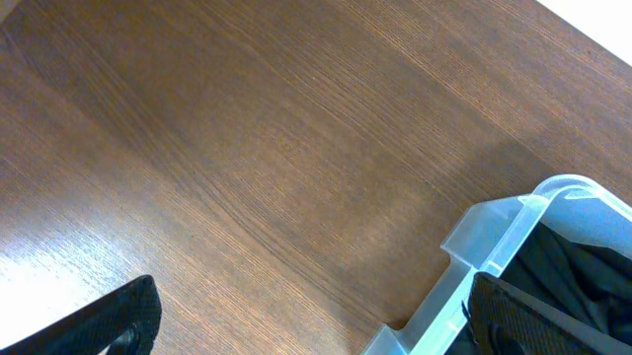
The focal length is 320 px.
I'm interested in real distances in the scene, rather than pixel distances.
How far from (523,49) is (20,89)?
0.582 meters

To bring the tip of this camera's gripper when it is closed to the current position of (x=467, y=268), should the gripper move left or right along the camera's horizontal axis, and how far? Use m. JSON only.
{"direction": "right", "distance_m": 0.114}

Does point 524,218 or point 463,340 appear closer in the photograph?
point 524,218

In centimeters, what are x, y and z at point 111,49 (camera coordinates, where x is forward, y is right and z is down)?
(37.0, -24.0, -15.0)

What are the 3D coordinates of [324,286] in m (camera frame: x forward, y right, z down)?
(0.349, 0.008, 0.118)

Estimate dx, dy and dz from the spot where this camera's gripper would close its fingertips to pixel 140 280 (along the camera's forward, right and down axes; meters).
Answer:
(-0.007, -0.048, -0.005)

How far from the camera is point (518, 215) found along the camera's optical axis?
0.221 meters

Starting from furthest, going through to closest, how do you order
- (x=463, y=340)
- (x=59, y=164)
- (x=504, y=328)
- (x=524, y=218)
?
(x=59, y=164) → (x=463, y=340) → (x=524, y=218) → (x=504, y=328)

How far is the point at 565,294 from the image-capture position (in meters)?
0.312

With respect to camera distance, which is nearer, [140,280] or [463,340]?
[140,280]

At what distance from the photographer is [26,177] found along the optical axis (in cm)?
36.0

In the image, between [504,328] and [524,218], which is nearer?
[504,328]

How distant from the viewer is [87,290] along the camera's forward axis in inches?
13.83

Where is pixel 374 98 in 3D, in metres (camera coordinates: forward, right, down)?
(0.362, 0.065, -0.091)

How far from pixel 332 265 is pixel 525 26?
0.352m

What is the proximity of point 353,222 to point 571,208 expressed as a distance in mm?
194

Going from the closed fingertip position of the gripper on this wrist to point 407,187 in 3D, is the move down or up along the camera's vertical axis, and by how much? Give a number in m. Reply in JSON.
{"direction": "up", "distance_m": 0.023}

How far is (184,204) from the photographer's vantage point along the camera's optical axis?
14.03 inches

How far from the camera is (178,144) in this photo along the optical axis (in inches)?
14.21

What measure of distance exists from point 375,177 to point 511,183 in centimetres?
15.1

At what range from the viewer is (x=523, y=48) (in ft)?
1.193

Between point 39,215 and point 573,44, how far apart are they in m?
0.637

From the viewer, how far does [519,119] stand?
1.176 feet

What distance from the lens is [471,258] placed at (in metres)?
0.251

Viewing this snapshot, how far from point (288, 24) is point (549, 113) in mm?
314

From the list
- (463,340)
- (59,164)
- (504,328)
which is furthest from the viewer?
(59,164)

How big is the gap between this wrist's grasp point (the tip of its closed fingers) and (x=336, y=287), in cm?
26.8
